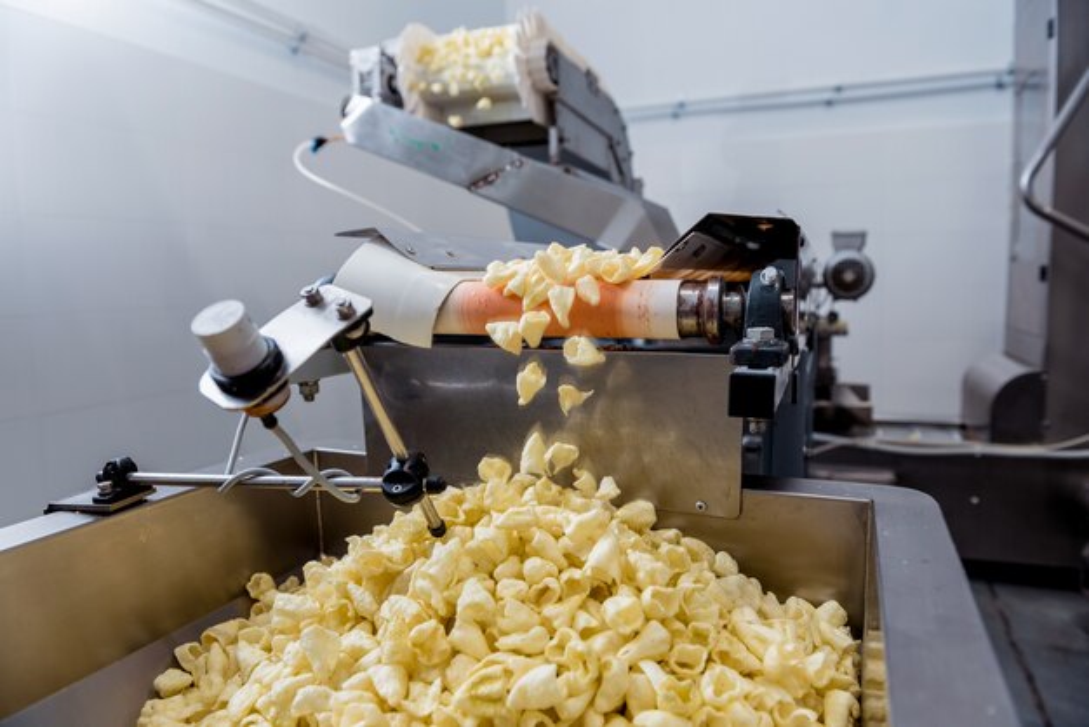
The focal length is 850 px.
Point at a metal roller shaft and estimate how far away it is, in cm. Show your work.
Pixel: (609, 313)
Opposite edges: (439, 313), (741, 310)
Span in pixels = √((741 - 439)² + (313 - 310)²) = 302 px
Actual span ≈ 33.7 cm
Depth = focal length · actual span / span in pixels = 850 · 33.7 / 302 = 94.9 cm
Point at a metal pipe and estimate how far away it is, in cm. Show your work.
Pixel: (827, 96)
Opposite edges: (625, 113), (1011, 79)
Span in pixels = √((1011 - 625)² + (113 - 79)²) = 387 px
Actual span ≈ 162.2 cm
Depth = focal length · actual span / span in pixels = 850 · 162.2 / 387 = 356.3 cm
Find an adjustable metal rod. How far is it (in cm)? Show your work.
Pixel: (253, 480)
Opposite edges: (126, 477), (381, 484)
Span in pixels = √((381 - 126)² + (484 - 477)²) = 255 px
Actual span ≈ 27.1 cm
Depth = focal length · actual span / span in pixels = 850 · 27.1 / 255 = 90.3 cm
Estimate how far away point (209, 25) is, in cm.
236.2
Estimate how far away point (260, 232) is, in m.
2.523
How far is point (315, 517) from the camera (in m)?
1.261
